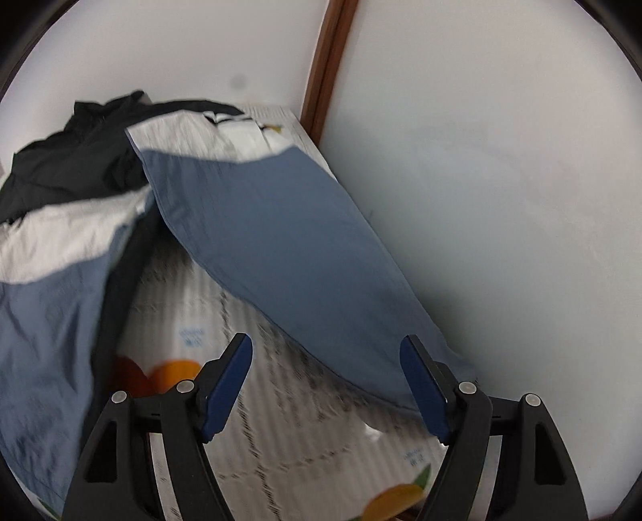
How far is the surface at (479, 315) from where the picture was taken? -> 8.1 inches.
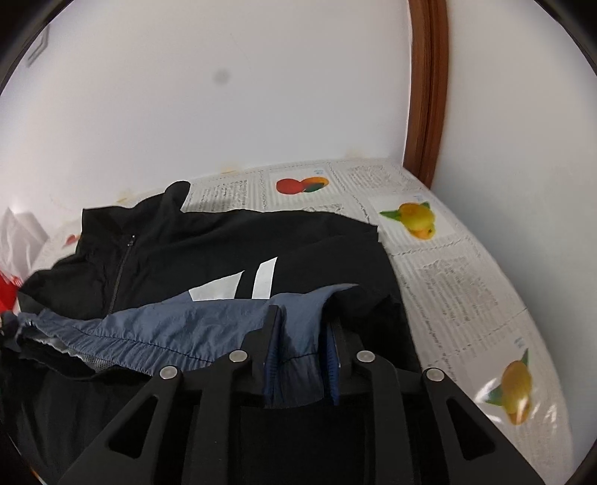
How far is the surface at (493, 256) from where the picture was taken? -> 11.3 inches.
